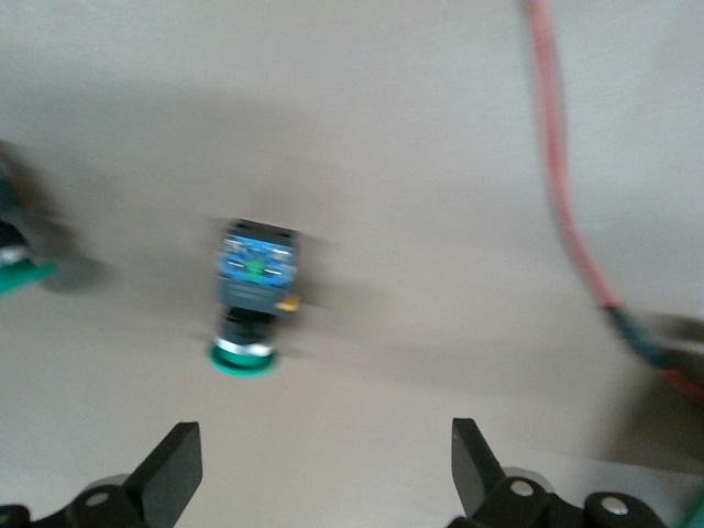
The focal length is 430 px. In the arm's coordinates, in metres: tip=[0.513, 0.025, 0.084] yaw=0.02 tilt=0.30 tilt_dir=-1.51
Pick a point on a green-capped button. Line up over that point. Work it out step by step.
Green-capped button: at (253, 297)
Spot straight below the gripper: (335, 313)
Error right in the image ≈ -0.040 m
Error up in the image ≈ 0.025 m
Image right, in the arm's axes = (cos(yaw), sin(yaw)) = (cos(0.02), sin(0.02)) = (1.000, 0.020)
Image up, in the arm's axes = (-sin(yaw), cos(yaw)) = (-0.020, 1.000)
Move = error right * image right + error up * image up = -0.040 * (1.000, 0.020) + 0.025 * (-0.020, 1.000) = (-0.041, 0.024) m
Target = tip + move = (0.513, 0.025) + (-0.041, 0.024) = (0.472, 0.049) m
Distance to move = sqrt((-0.041)^2 + 0.024^2) = 0.048 m
Already lined up (within 0.02 m)? 0.048 >= 0.02, so no
